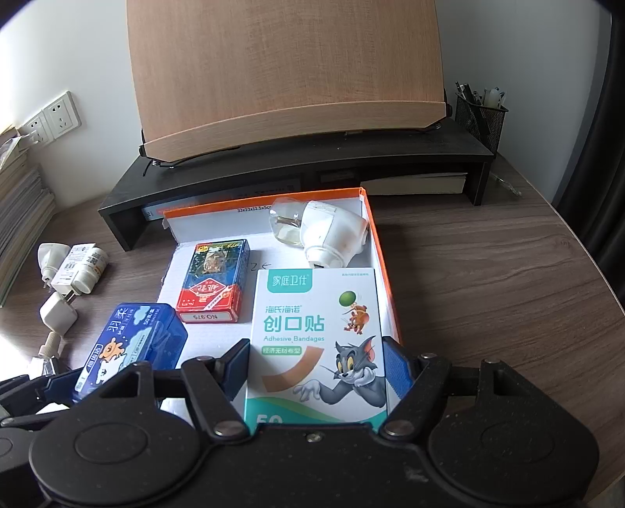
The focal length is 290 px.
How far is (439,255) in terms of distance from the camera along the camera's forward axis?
0.280 m

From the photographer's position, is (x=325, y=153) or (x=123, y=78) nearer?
(x=325, y=153)

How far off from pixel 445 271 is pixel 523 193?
234 mm

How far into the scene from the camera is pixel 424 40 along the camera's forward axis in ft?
0.812

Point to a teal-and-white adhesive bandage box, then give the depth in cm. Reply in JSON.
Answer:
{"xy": [316, 336], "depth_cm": 13.2}

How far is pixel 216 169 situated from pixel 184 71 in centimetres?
13.9

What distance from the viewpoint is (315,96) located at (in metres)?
0.293

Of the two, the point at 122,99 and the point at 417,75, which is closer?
the point at 417,75

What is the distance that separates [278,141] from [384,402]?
0.304 meters

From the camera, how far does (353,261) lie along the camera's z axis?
0.273 metres

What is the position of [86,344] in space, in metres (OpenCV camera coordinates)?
(-0.255, 0.081, 0.246)

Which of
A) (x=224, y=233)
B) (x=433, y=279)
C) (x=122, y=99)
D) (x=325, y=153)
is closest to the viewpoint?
(x=433, y=279)

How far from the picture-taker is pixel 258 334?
0.134 m

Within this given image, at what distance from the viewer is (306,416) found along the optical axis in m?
0.112

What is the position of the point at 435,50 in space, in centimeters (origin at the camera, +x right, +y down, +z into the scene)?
(14.9, -27.1, 25.4)

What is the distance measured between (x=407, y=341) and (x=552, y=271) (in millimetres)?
204

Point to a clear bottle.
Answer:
[287,230]

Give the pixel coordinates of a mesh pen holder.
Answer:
[481, 113]

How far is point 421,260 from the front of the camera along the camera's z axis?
279 mm

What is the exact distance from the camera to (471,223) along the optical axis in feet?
1.012
